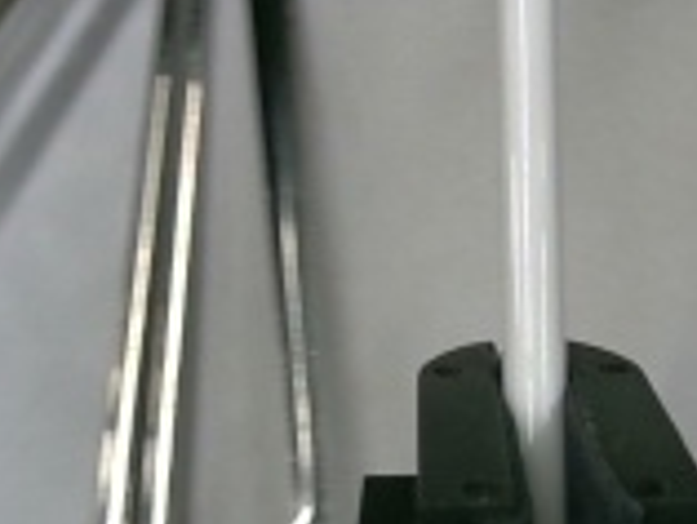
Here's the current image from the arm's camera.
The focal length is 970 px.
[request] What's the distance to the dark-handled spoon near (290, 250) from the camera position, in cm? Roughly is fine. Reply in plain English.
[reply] The z-distance from the camera to the dark-handled spoon near (290, 250) is 19 centimetres.
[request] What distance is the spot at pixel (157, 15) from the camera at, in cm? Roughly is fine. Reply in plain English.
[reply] The estimated depth of the spot at pixel (157, 15) from the camera is 22 centimetres.
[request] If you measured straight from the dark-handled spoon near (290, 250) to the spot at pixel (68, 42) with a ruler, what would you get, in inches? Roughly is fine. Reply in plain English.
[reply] Taking depth into account, the dark-handled spoon near (290, 250) and the spot at pixel (68, 42) are 3 inches apart.
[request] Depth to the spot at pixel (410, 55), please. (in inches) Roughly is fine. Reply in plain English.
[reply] Relative to the camera, the spot at pixel (410, 55) sits at a depth of 8 inches.
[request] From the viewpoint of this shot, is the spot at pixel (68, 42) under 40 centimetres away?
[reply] yes
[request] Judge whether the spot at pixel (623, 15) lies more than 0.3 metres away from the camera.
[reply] no
